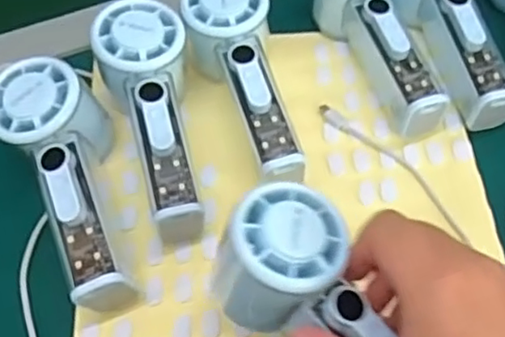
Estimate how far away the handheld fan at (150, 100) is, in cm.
39.2
